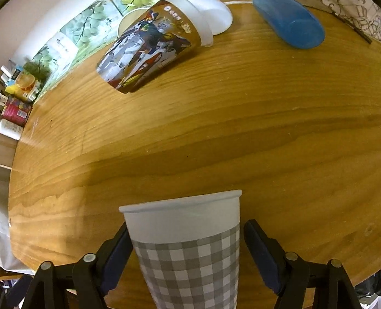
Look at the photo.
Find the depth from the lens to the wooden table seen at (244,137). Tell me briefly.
About 13.6cm from the camera.
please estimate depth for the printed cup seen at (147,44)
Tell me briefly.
I'd say 13.2cm.
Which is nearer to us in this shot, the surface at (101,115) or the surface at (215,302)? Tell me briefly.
The surface at (215,302) is in front.
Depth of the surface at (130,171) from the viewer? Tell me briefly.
Close to 15.4cm.
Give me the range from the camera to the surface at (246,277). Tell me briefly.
Depth: 10.0cm.
